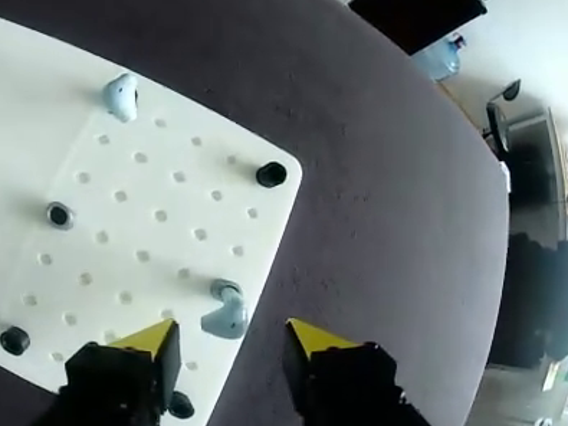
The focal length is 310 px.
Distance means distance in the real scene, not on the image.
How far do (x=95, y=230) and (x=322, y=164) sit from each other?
13.4 cm

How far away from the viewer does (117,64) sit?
0.13 meters

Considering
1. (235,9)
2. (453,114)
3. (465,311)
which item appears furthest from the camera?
(453,114)

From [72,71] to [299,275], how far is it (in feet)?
0.54

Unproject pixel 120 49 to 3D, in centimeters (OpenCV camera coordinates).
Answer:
(-8.7, -9.1, 13.2)

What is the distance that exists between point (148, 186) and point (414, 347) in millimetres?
230

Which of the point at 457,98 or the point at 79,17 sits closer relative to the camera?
the point at 79,17

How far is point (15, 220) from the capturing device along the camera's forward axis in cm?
9.3

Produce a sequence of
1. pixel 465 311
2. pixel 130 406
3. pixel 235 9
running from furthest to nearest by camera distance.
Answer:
pixel 465 311 → pixel 235 9 → pixel 130 406

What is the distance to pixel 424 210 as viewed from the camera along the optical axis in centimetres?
24.0

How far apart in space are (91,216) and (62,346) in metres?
0.06

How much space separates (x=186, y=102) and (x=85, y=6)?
98mm

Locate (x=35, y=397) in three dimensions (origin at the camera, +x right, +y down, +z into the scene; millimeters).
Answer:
(-115, 91, 88)

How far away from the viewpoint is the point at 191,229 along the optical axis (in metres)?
0.14

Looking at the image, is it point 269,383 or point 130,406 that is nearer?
point 130,406

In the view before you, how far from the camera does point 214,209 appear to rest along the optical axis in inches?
5.60

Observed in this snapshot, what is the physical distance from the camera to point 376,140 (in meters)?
0.22

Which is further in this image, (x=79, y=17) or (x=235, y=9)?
(x=235, y=9)

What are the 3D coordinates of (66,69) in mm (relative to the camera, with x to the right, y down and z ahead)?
(-105, -73, 110)

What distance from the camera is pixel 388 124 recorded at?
0.23 meters

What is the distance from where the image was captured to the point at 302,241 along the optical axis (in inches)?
6.82

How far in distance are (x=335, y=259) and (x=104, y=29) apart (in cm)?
19.6

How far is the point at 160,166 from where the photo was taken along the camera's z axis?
131 mm
